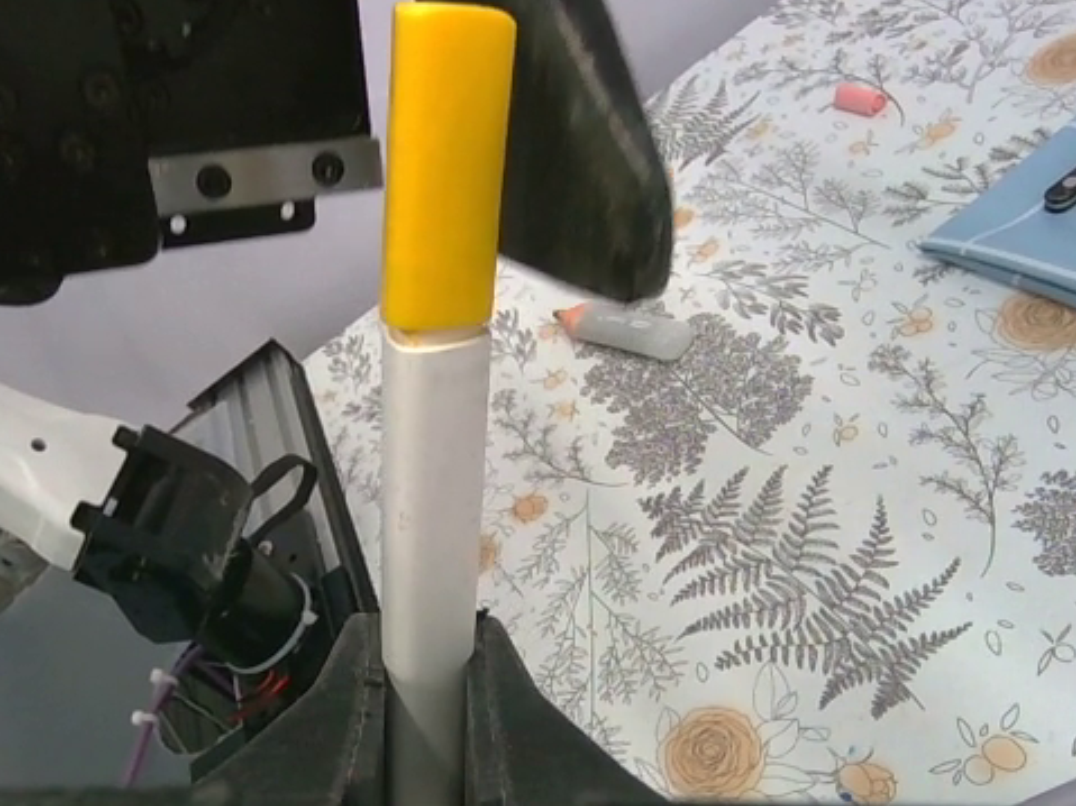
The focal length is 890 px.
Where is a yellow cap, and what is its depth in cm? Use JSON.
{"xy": [452, 55], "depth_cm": 8.1}
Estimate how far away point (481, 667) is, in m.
0.12
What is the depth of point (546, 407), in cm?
51.5
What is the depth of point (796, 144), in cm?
53.0
